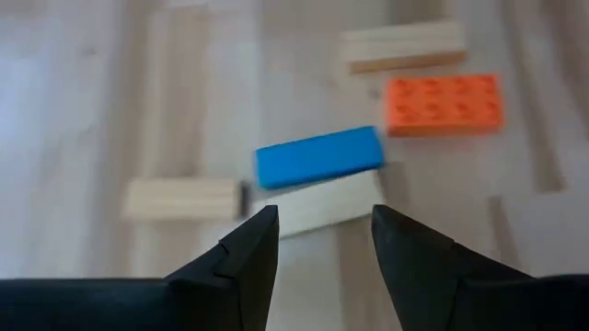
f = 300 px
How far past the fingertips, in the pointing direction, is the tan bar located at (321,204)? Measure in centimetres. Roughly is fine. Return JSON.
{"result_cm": 6}

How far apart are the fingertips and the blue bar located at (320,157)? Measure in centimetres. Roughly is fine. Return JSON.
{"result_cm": 7}

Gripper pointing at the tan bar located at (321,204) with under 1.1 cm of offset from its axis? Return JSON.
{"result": false}

